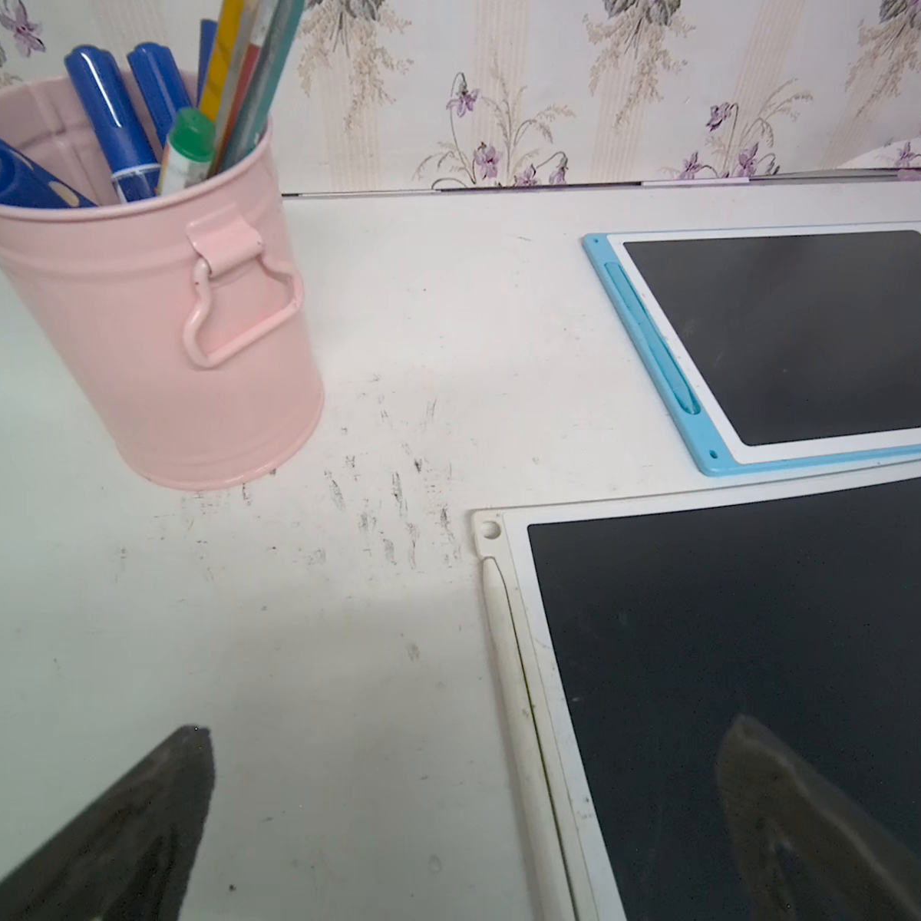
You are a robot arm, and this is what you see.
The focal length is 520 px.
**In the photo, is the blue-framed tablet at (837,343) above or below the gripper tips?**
above

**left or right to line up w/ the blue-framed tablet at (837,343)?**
right

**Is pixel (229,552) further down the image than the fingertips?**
no

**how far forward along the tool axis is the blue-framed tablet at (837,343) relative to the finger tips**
22.9 cm

